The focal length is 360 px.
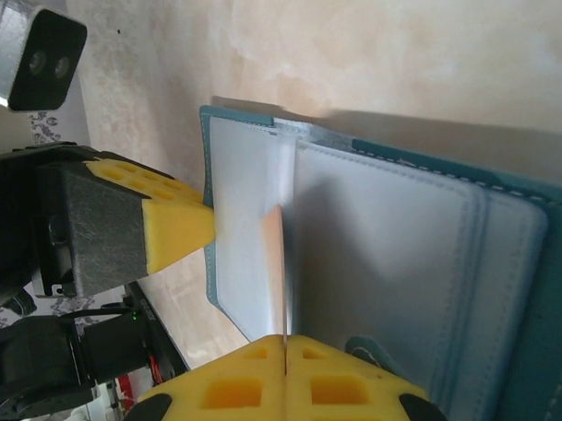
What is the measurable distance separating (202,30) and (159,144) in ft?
0.353

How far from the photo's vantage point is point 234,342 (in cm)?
20.7

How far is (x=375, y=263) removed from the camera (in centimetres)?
9.4

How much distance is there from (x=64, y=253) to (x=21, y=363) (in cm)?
23.2

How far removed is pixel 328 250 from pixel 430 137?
4.5 cm

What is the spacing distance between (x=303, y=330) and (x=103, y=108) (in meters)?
0.377

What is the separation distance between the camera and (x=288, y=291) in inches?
5.21

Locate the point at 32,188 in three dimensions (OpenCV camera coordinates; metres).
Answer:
(-0.106, -0.009, 0.155)

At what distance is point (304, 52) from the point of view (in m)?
0.111

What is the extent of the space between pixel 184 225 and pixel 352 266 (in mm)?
91

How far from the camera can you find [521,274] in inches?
2.52

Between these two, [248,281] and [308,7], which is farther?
[248,281]

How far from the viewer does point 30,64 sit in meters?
0.140

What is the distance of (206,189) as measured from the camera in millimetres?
178

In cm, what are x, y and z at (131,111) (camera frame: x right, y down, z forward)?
(-12.4, -8.2, 30.4)

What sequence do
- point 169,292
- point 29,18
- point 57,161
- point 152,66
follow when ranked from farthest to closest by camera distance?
point 169,292
point 152,66
point 57,161
point 29,18

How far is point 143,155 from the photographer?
0.298 meters

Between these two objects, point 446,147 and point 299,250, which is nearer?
point 446,147

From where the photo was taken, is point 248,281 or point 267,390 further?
point 248,281

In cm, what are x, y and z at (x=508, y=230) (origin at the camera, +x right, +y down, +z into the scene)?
(4.1, 0.4, 6.5)

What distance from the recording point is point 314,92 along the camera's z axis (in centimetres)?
11.0

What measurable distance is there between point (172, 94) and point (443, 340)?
0.193 meters

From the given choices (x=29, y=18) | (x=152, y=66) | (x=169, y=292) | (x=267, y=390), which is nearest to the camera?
(x=267, y=390)
